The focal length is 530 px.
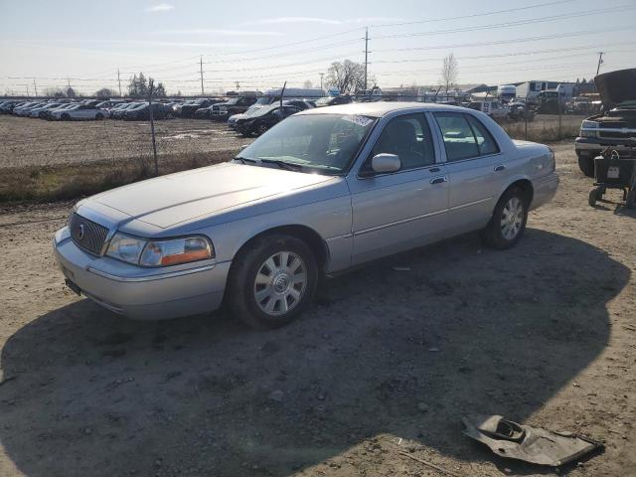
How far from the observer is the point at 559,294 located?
4855mm

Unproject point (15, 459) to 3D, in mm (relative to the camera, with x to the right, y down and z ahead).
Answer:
(-1532, 1119, 2699)

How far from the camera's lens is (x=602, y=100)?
1234 centimetres

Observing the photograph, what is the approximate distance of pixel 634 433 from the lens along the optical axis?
290 cm

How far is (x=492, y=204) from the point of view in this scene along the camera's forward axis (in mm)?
5750

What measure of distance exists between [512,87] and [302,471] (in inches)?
2630

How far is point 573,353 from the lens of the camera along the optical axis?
3.79 meters

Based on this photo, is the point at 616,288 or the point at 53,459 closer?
the point at 53,459

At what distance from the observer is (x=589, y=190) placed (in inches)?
380

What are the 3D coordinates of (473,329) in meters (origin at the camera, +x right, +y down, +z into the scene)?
(1.21, 0.71, 4.16)

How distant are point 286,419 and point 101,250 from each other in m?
1.78

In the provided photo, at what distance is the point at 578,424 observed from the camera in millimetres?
2979

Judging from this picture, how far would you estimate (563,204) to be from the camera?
8.57 m

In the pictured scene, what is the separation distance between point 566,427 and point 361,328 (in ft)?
5.38

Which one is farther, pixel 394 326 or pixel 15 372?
pixel 394 326

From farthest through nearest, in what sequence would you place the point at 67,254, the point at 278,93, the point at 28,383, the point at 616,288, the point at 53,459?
the point at 278,93 > the point at 616,288 > the point at 67,254 > the point at 28,383 > the point at 53,459

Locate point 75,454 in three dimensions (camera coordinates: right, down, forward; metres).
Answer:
(-1.24, 1.11, 2.73)

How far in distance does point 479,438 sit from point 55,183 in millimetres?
9478

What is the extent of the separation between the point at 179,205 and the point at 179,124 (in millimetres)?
31787

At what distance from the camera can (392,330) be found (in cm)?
414

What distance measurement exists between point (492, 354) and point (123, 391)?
2.49 metres

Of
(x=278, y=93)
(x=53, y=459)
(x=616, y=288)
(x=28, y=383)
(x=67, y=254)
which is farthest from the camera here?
(x=278, y=93)

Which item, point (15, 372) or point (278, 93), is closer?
point (15, 372)
